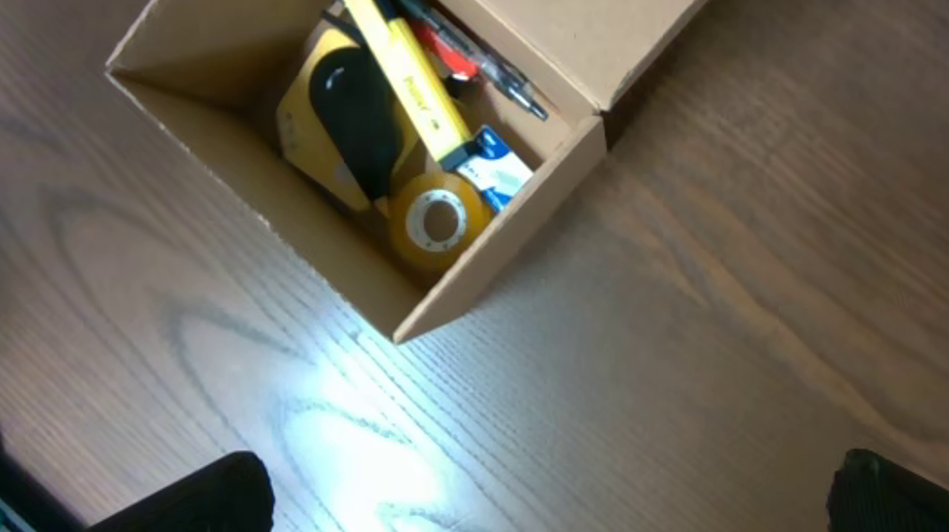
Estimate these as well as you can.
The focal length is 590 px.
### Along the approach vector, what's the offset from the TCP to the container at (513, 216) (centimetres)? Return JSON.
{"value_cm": 16.3}

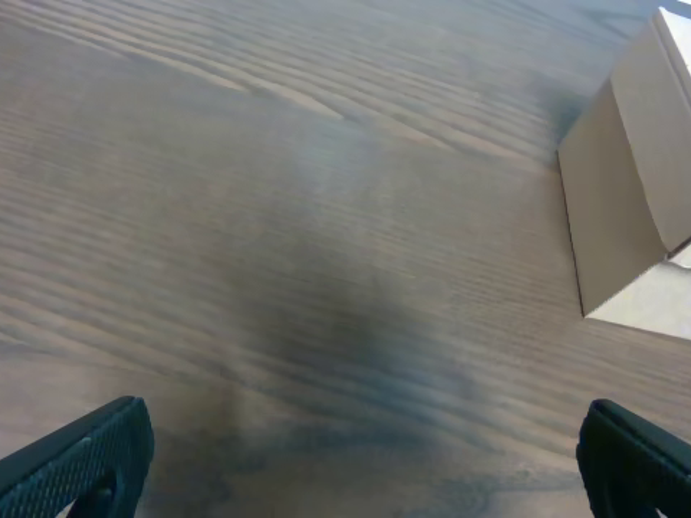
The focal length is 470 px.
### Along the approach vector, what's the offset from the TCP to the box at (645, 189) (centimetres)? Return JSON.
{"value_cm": 13.5}

